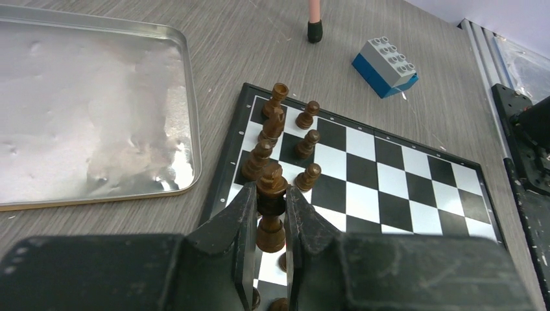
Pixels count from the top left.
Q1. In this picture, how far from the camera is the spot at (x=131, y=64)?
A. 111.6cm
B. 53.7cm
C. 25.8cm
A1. C

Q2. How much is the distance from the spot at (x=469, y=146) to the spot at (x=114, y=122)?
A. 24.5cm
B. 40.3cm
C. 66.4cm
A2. B

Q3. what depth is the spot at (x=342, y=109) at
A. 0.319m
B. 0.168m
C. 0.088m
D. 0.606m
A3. A

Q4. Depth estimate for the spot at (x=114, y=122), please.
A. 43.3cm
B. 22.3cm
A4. B

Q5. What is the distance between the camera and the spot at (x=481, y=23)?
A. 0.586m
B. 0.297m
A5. A

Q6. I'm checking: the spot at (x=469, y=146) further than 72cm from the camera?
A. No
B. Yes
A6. A

